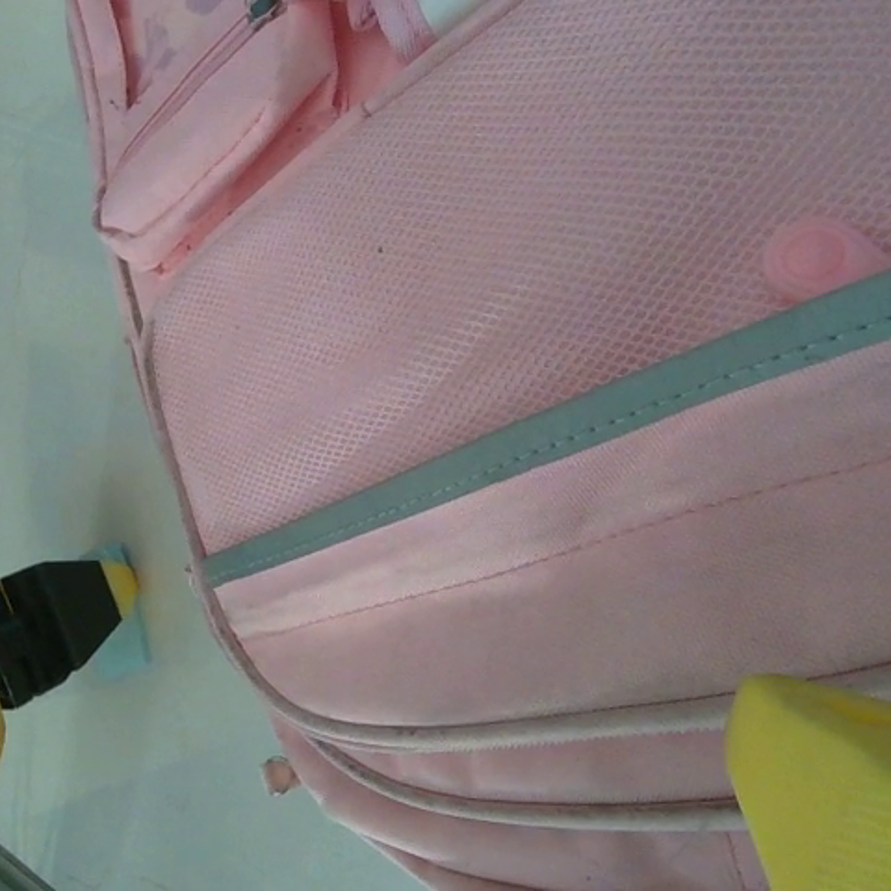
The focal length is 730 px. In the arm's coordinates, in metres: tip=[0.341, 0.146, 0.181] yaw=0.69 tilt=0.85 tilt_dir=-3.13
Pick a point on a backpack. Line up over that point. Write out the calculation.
Backpack: at (535, 310)
Where the gripper would land: (602, 620)
Error right in the picture: about -0.013 m
Error up in the picture: about 0.065 m
Picture right, in the arm's axes = (cos(yaw), sin(yaw)) = (cos(0.69), sin(0.69)) = (0.771, 0.637)
Picture up, in the arm's axes = (-sin(yaw), cos(yaw)) = (-0.637, 0.771)
Move = error right * picture right + error up * picture up = -0.013 * (0.771, 0.637) + 0.065 * (-0.637, 0.771) = (-0.051, 0.042) m
Goal = tip + move = (0.341, 0.146) + (-0.051, 0.042) = (0.290, 0.188) m
Distance to move = sqrt((-0.051)^2 + 0.042^2) = 0.066 m
Lined up before moving (within 0.02 m)? 0.066 >= 0.02, so no
